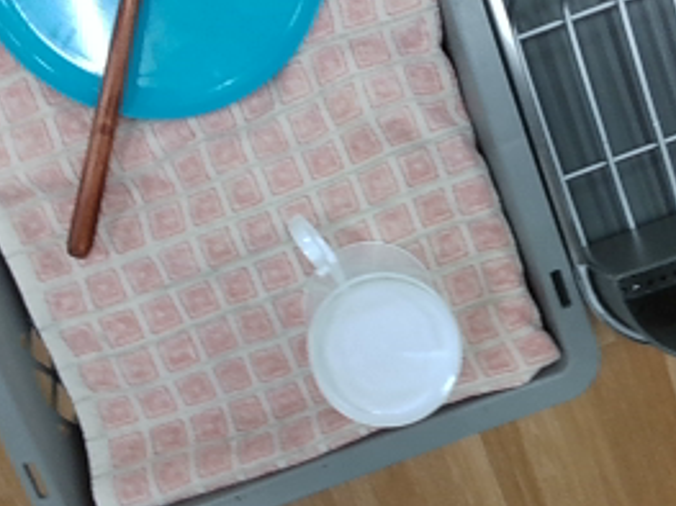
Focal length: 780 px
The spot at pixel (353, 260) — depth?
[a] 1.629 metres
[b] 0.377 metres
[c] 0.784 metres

[b]

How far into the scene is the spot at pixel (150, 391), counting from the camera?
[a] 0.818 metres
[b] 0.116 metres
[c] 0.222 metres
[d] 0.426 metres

[d]

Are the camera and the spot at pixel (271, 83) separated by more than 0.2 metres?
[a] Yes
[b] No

[a]

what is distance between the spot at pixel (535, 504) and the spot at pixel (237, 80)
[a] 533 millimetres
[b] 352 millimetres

[b]

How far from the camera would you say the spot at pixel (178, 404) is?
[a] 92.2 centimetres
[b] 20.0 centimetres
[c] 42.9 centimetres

[c]

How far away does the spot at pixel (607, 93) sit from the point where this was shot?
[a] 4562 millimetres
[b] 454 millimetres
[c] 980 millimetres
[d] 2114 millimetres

[b]

